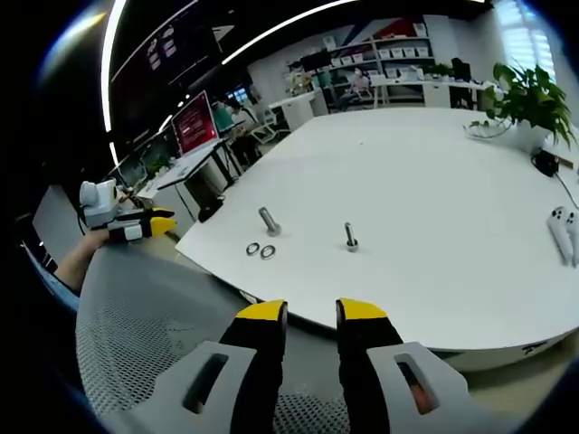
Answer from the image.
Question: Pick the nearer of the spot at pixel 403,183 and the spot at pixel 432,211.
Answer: That would be the spot at pixel 432,211.

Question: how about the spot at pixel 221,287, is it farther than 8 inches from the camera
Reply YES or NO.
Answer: YES

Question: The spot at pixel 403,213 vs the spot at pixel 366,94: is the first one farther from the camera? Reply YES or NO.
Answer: NO

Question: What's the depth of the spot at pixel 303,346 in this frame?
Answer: About 8.9 inches from the camera.

